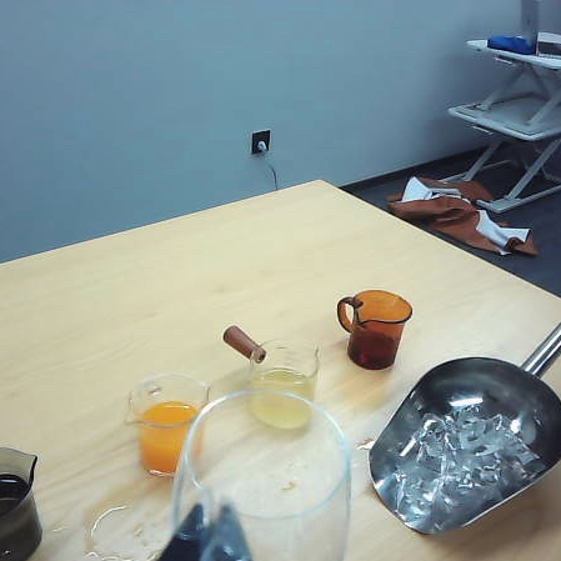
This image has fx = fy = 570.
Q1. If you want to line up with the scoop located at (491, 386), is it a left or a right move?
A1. Right

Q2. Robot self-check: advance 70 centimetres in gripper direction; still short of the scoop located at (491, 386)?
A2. No

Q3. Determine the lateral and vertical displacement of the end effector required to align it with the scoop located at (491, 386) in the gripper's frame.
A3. Right 20.3 centimetres, down 22.4 centimetres

